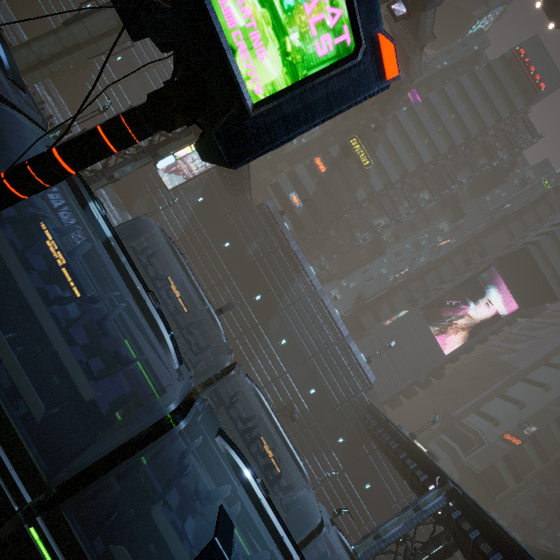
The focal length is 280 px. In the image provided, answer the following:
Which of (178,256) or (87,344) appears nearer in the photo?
(87,344)

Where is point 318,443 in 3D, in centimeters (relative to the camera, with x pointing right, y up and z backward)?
(407, -1744, -2992)

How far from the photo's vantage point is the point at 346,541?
44.4 feet

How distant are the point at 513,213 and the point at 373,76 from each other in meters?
63.0

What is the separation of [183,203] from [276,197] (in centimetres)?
1516

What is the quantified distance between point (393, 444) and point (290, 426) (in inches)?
418

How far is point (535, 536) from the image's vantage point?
50188 millimetres

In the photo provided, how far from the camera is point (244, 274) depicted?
30.3 meters

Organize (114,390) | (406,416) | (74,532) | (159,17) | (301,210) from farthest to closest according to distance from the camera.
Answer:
(406,416), (301,210), (114,390), (74,532), (159,17)

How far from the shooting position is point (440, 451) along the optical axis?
52.0m

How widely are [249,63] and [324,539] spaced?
40.1m

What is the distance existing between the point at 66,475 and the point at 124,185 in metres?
30.6

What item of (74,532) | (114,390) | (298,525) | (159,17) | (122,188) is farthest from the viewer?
(122,188)

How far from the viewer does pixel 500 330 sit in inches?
1842

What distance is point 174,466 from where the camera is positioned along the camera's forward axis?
757 centimetres

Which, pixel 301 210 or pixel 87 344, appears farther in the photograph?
pixel 301 210

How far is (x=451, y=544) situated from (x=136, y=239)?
25652 millimetres

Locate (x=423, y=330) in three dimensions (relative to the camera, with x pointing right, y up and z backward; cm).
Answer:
(2181, -767, -4269)

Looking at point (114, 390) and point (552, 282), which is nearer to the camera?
point (114, 390)

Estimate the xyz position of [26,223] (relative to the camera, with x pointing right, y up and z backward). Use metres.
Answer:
(-5.93, 1.32, -6.55)

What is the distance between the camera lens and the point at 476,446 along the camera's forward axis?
51.6 m

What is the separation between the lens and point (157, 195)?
29828 millimetres

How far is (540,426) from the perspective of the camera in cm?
4925
